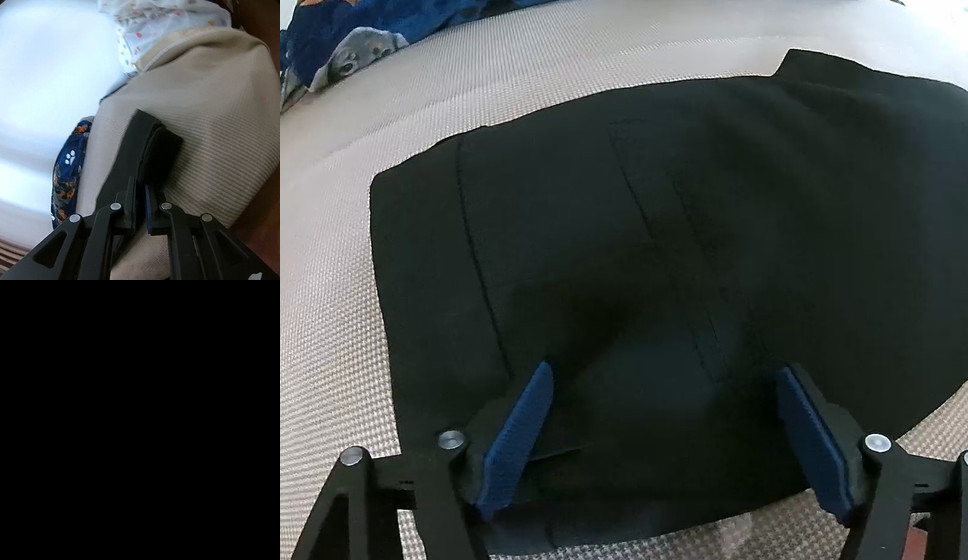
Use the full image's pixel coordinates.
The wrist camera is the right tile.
- For this image, is the black pants located at (722, 220) less than 0.2 m away from the camera? Write 1 for yes and 0 for no.
= 1
- Tell me which of pixel (588, 133) and pixel (842, 386) sits nearer to the lens.
= pixel (842, 386)
- Estimate, in the real 3D scene, the distance from pixel (588, 133) to pixel (481, 341). [meters] Leave out the unit.
= 0.094
- I'm wondering how far the black pants located at (722, 220) is from pixel (490, 275). [meters] Leave out the unit.
= 0.087
- How far is pixel (680, 288) located from pixel (842, 386) (meters)? Leave out the unit.
= 0.069
- How far off is pixel (347, 328) from whoever took this picture (meters)? Leave out the unit.
= 0.146
- What distance is pixel (490, 275) from the camera at (meters)? Leave out the unit.
= 0.124
- Where along the depth axis is pixel (739, 403), counting from the camera (meters)? Leave out the unit.
= 0.111
